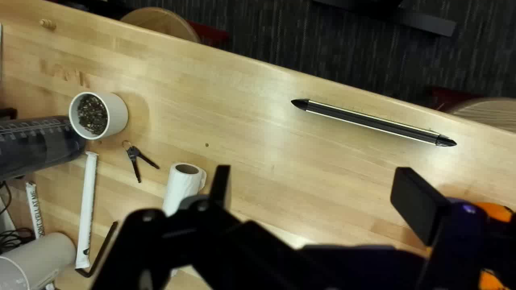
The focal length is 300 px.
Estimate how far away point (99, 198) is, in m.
0.61
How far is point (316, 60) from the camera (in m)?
1.37
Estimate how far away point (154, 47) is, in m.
0.52
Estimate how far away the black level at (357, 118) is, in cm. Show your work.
Actual size ~ 23.4 cm
Opposite edges: (291, 101), (456, 144)
Size in the image = sqrt((456 - 291)**2 + (144 - 101)**2) = 171 px
Distance from the camera = focal length * actual size / size in the image = 300 * 23.4 / 171 = 41.1 cm
